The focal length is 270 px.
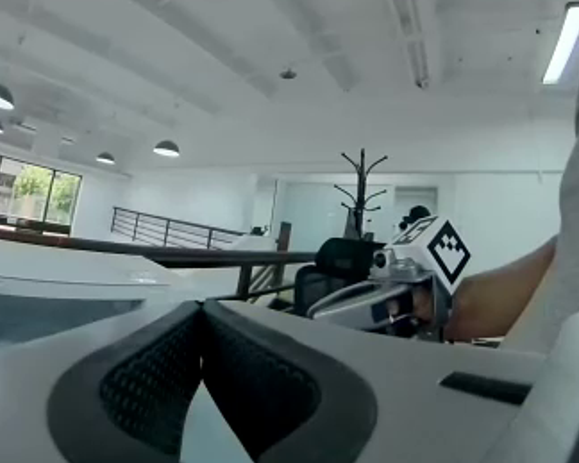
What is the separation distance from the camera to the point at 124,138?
16.488 ft

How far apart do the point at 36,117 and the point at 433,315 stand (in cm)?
700.7

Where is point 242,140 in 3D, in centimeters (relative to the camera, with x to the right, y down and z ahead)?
(-84.5, -172.5, 490.8)

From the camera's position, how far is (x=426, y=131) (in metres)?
3.895

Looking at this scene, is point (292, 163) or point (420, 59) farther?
point (292, 163)

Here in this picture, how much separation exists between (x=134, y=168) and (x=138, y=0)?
3.826 meters

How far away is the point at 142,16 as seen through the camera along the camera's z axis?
2.419 metres

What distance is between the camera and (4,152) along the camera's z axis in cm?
355.6

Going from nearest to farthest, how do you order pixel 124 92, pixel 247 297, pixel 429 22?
pixel 247 297 < pixel 429 22 < pixel 124 92

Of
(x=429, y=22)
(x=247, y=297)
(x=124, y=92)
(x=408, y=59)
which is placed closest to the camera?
(x=247, y=297)

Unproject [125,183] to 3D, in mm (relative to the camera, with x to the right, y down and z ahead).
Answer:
(-3581, -984, 5170)

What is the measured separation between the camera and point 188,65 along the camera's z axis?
141.38 inches

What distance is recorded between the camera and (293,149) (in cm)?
460.4

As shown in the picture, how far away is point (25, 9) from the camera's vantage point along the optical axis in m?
1.607

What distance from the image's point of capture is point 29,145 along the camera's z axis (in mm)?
3970

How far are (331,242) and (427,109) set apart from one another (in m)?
3.652

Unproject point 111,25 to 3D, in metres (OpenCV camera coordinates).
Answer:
(-2.301, -2.838, 2.456)

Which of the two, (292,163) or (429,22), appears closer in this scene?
(429,22)

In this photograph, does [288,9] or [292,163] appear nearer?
[288,9]

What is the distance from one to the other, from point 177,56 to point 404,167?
385.3cm

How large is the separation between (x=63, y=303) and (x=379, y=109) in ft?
15.170

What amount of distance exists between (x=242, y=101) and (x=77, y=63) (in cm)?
318.6

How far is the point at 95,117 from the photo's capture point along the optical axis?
4470 mm
